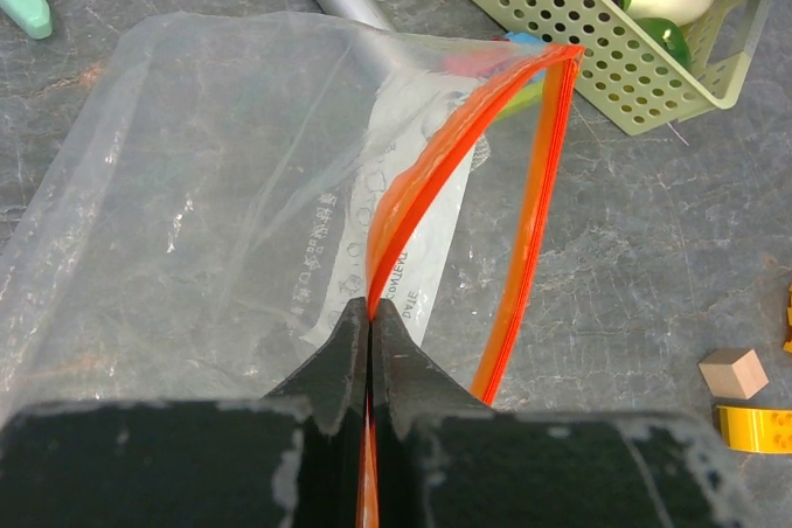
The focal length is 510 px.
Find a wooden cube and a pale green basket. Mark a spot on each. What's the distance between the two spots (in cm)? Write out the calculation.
Wooden cube: pixel (733, 370), depth ≈ 39.2 cm
Pale green basket: pixel (547, 2), depth ≈ 36.5 cm
Gap in the image plane ≈ 31.5 cm
Depth gap = 39.2 − 36.5 = 2.7 cm
Straight-line distance = √(gap in the image plane² + depth gap²) = √(31.5² + 2.7²) = 31.6 cm
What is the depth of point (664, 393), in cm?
40.0
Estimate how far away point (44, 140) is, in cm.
28.5
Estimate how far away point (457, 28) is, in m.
0.398
